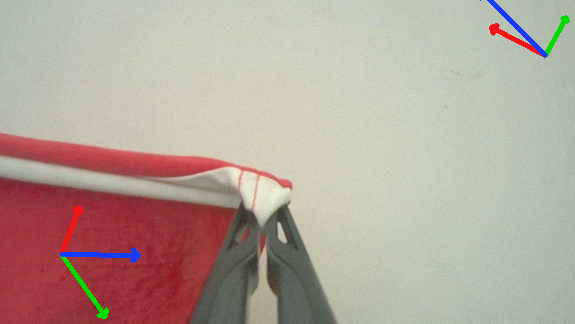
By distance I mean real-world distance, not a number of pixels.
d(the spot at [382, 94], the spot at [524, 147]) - 163 millimeters.
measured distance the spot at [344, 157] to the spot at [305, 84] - 95 millimeters.
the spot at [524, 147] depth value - 335 millimeters.
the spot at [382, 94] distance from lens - 349 millimeters.
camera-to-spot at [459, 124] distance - 341 millimeters.
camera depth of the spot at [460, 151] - 335 millimeters.
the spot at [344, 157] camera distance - 342 millimeters.
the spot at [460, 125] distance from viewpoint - 340 millimeters.
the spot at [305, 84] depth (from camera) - 357 millimeters.
